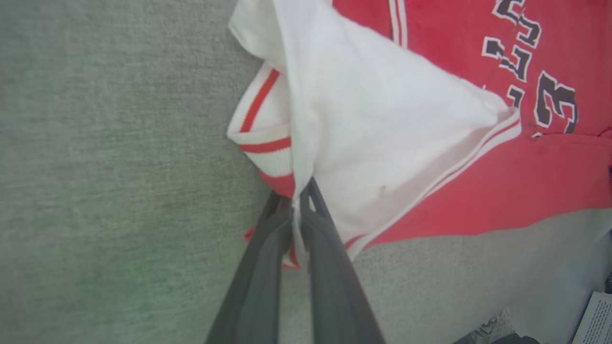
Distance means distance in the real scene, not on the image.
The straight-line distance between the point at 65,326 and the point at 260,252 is 0.087m.
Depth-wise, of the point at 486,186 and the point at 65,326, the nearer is the point at 65,326.
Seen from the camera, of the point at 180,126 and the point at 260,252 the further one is the point at 180,126.
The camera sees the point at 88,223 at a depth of 0.083m.
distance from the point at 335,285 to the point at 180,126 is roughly 0.080m
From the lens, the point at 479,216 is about 0.163m away.
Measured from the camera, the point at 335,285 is 0.060m away.
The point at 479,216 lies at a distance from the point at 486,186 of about 0.022m.
